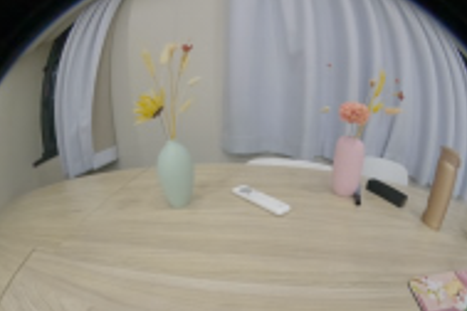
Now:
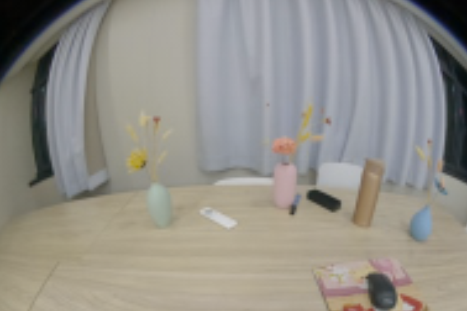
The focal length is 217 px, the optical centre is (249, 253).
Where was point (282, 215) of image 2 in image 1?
[346, 205]
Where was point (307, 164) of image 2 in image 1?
hidden
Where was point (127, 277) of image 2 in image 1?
[114, 280]
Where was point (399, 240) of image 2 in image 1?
[466, 249]
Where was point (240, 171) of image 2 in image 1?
[272, 157]
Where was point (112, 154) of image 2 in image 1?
[123, 130]
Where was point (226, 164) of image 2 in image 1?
[256, 147]
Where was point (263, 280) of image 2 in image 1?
[349, 299]
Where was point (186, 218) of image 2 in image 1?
[213, 197]
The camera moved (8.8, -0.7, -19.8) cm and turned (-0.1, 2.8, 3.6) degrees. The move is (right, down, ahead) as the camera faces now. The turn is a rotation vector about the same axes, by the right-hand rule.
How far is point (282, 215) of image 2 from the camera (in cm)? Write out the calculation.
Match in image 1: (346, 205)
Lens distortion: too large to triangulate
Depth ≈ 65.5 cm
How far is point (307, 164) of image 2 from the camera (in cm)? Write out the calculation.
Match in image 1: hidden, so can't triangulate
Depth ≈ 110.6 cm
